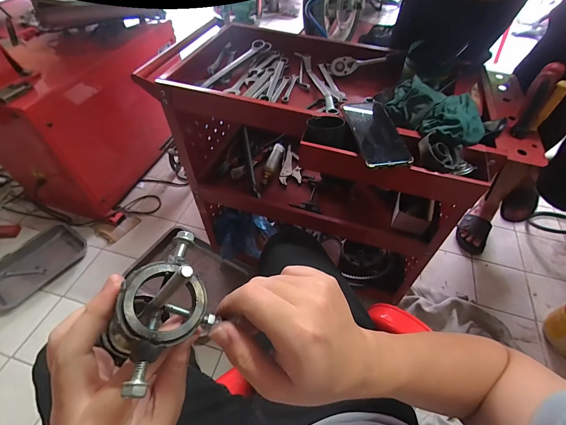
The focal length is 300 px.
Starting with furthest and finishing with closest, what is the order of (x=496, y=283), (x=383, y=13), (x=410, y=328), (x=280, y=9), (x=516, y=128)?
(x=280, y=9)
(x=383, y=13)
(x=496, y=283)
(x=516, y=128)
(x=410, y=328)

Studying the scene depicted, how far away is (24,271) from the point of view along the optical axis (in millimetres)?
1079

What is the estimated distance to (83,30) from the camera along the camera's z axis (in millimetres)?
1111

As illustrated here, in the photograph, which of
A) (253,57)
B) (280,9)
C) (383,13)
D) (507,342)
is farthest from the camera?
(280,9)

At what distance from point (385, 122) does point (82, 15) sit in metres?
1.164

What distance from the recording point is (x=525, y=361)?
0.975 ft

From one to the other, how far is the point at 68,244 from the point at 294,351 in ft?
4.076

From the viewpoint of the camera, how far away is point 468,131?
1.487 ft

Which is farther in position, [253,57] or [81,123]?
[81,123]

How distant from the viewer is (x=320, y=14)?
43.65 inches

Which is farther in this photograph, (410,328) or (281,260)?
(281,260)

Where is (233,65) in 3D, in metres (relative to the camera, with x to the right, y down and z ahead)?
(-0.112, -0.340, 0.686)

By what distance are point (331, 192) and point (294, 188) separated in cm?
11.0

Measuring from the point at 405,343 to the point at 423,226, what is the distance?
21.93 inches

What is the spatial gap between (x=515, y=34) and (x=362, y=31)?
1.179m

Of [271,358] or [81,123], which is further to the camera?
[81,123]

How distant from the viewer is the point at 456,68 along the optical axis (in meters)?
0.614

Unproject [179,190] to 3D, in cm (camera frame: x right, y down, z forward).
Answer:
(-45.2, -9.8, 132.0)

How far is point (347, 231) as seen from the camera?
2.549ft

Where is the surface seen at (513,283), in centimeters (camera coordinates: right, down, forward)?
(83.5, 25.7, 103.4)

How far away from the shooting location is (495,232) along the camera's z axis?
1096 millimetres

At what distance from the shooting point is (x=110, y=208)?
1.199m

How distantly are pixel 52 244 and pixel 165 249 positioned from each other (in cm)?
39.3
